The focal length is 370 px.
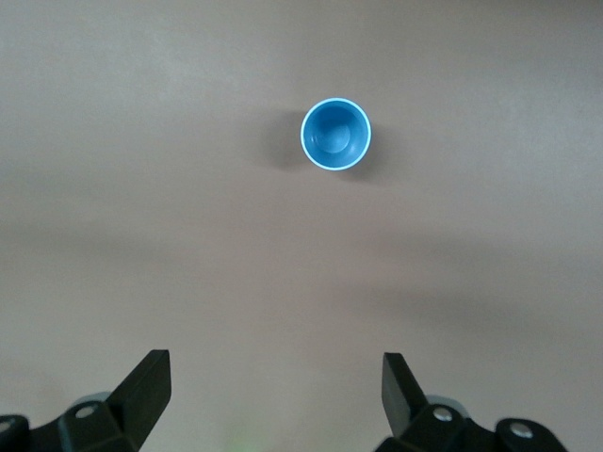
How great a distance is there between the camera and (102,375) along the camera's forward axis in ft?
2.01

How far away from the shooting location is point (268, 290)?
564mm

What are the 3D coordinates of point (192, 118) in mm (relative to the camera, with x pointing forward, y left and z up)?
(509, 156, 153)

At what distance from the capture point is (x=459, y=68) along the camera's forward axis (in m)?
0.48

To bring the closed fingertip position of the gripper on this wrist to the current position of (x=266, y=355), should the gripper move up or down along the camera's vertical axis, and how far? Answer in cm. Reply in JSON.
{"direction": "down", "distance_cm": 14.8}

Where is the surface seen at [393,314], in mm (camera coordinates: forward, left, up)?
(564, -139, -134)

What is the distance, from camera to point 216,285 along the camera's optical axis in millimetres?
566

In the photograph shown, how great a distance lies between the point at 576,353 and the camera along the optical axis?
56.6 cm

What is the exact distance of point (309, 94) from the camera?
496 millimetres

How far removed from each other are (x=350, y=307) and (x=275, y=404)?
0.710 ft

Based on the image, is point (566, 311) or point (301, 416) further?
point (301, 416)

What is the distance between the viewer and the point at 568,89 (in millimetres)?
480

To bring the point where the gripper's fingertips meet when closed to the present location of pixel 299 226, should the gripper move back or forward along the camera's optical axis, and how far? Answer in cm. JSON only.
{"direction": "forward", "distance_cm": 37.5}

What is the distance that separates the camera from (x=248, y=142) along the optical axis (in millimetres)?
514

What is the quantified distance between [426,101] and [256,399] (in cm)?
53.6

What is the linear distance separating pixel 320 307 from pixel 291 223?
5.52 inches

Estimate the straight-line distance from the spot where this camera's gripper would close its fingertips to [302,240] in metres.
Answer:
0.38

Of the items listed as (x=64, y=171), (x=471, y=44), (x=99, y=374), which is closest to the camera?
(x=471, y=44)

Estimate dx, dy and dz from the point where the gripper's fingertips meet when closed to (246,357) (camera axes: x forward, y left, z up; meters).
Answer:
(0.429, 0.083, -0.152)

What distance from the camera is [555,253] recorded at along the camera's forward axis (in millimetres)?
532

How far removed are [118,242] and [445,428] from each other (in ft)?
1.84

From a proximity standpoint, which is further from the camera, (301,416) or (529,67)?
(301,416)

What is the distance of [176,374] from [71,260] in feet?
0.82

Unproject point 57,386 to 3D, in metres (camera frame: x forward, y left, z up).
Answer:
(0.622, 0.425, -0.274)

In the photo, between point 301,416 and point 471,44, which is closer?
point 471,44

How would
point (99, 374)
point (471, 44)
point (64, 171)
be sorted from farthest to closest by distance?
point (99, 374)
point (64, 171)
point (471, 44)
